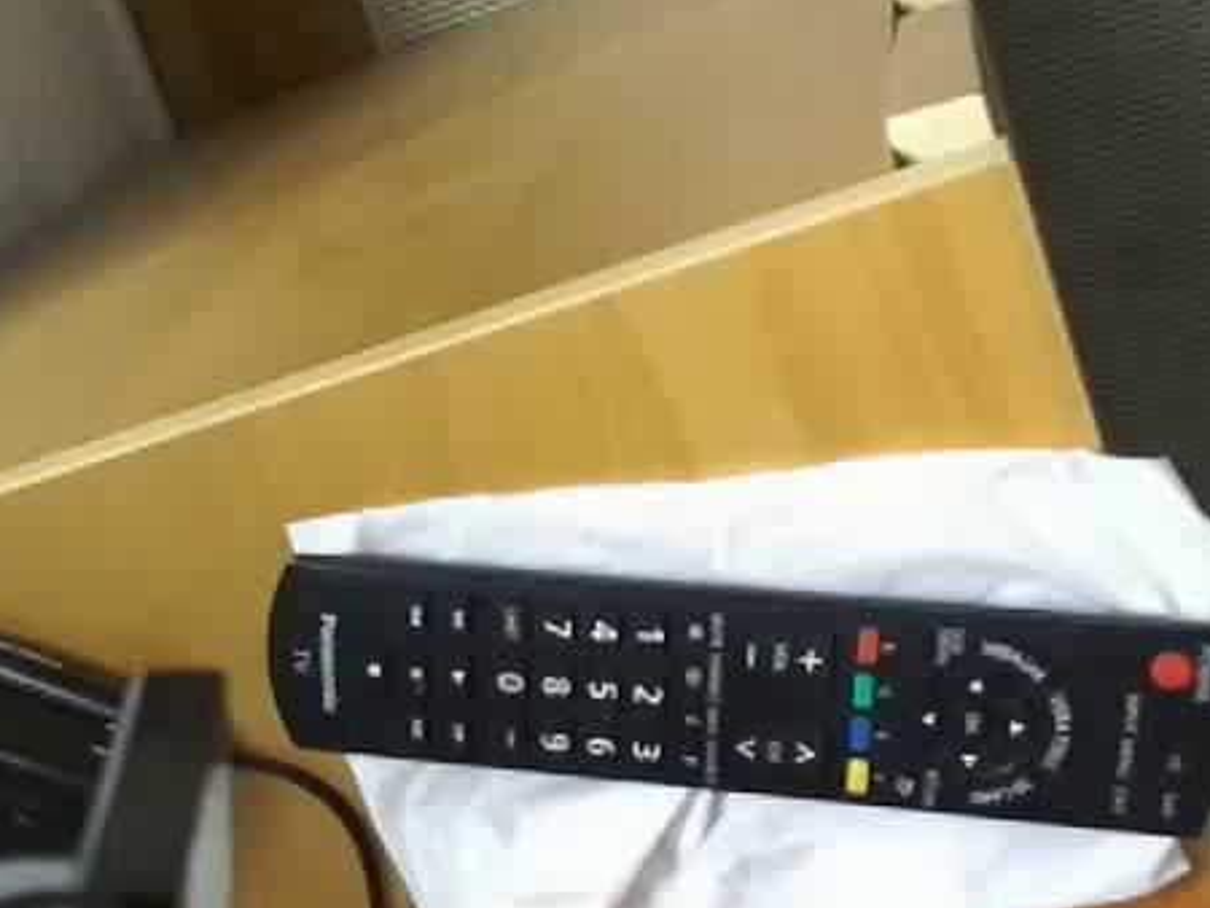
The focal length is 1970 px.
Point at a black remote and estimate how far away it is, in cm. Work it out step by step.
Pixel: (894, 705)
Opposite edges: (739, 792), (755, 588)
Apparent size = √((755 − 739)² + (792 − 588)²) = 205 px
Real size ≈ 4.9 cm
Depth = focal length × real size / apparent size = 1970 × 4.9 / 205 = 47.1 cm
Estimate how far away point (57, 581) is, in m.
0.507
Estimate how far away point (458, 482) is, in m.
0.468
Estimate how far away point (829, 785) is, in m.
0.447
